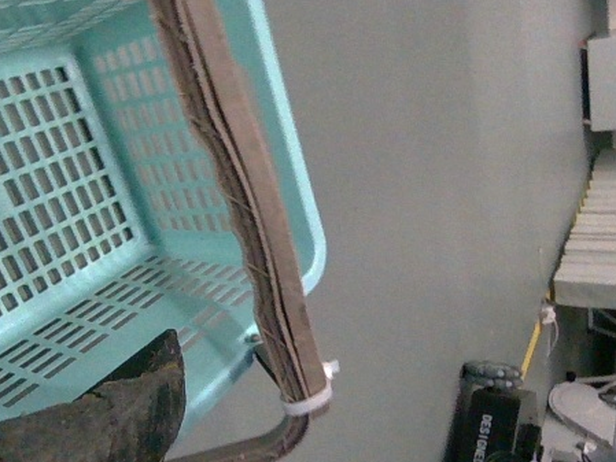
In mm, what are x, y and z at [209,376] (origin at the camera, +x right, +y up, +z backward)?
(-64, -96, -365)

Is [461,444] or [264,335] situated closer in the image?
[264,335]

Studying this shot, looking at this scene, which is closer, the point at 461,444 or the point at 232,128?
the point at 232,128

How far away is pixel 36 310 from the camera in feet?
1.532

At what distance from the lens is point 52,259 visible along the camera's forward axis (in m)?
0.478

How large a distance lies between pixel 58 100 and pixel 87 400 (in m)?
0.449

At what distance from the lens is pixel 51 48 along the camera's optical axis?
457mm

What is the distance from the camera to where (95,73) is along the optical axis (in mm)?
476

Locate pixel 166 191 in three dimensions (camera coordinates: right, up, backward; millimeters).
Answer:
(-126, 36, -507)

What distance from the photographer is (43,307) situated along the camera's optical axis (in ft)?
1.547

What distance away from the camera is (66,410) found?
0.079 m

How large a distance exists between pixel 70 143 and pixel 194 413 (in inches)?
10.58

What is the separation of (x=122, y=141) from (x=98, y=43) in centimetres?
8.6

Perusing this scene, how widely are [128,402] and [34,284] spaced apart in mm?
436

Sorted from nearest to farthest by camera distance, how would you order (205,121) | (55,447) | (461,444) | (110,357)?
(55,447), (205,121), (110,357), (461,444)

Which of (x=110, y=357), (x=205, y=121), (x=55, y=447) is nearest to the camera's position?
(x=55, y=447)

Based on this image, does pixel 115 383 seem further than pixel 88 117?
No

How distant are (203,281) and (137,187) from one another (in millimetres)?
115

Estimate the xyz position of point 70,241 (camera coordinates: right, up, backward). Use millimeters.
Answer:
(-203, -10, -490)

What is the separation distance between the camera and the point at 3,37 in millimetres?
385

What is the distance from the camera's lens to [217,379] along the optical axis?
362 millimetres

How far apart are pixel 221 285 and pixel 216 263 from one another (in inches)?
1.62

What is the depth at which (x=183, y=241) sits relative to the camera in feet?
1.729
